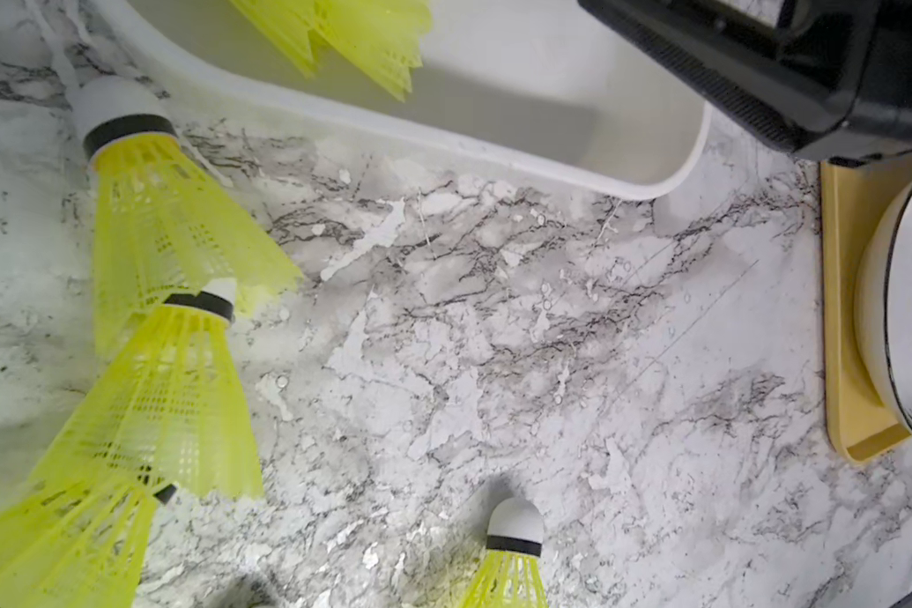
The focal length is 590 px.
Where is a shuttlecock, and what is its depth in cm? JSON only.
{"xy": [176, 236], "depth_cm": 17.9}
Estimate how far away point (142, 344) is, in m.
0.181
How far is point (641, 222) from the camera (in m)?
0.335
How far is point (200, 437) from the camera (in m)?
0.175
